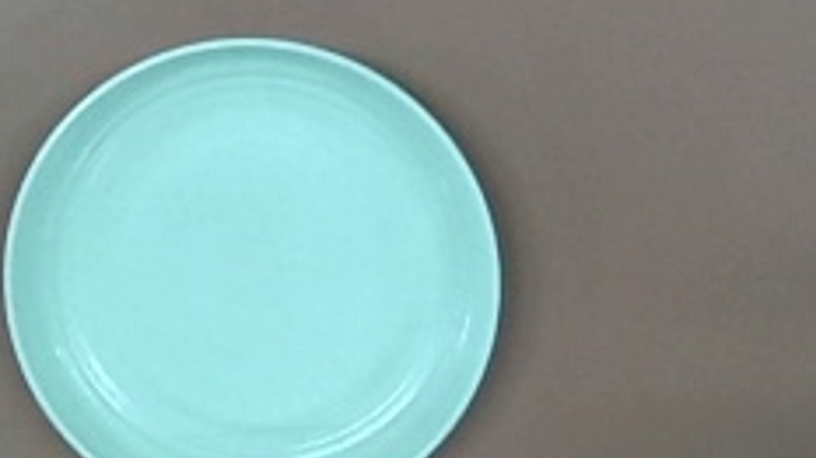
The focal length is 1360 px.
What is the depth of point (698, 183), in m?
0.555
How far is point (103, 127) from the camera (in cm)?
54.3
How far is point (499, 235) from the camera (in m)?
0.559
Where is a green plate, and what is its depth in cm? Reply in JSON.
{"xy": [253, 281], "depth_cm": 55.9}
